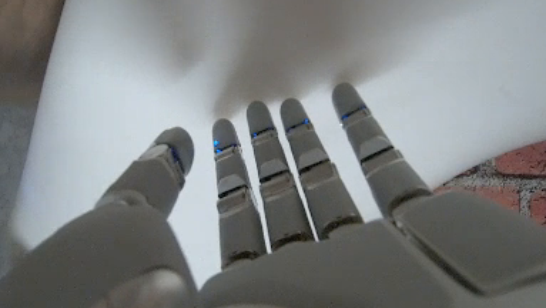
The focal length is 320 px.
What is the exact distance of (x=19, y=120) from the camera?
0.618 metres

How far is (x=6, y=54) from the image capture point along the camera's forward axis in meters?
0.341

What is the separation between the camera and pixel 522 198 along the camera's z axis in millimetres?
417

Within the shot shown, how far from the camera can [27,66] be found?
15.03 inches

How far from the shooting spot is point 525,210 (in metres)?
0.415

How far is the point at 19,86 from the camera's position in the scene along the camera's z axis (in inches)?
18.34

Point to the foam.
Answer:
(435, 17)

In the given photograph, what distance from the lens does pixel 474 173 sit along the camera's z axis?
1.476 ft
